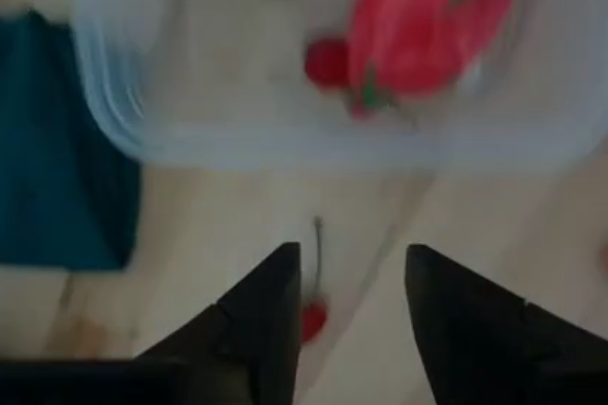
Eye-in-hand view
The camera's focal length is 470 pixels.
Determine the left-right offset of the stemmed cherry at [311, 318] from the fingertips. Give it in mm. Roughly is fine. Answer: left 10 millimetres
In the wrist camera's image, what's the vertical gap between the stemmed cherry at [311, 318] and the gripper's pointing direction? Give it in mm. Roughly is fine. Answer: down 84 millimetres
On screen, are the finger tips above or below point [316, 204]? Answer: below
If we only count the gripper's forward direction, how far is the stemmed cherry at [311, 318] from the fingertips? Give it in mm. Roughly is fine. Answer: 99 millimetres
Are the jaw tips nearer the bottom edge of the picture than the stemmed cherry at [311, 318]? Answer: no
